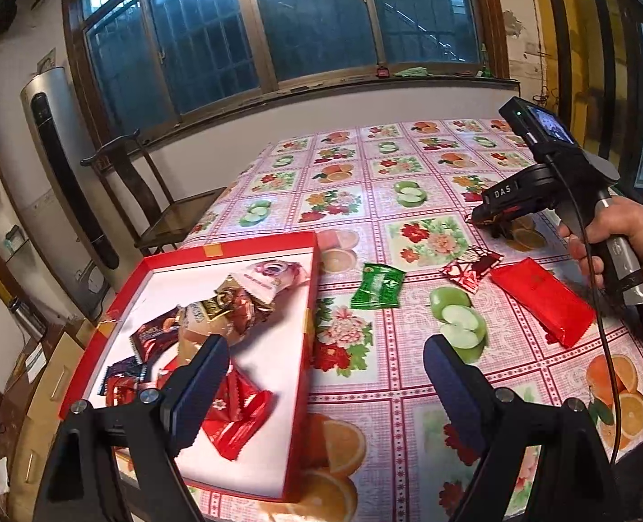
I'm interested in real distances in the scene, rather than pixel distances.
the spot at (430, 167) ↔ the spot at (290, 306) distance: 374 mm
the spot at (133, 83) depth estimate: 1279 mm
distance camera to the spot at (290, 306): 262 mm
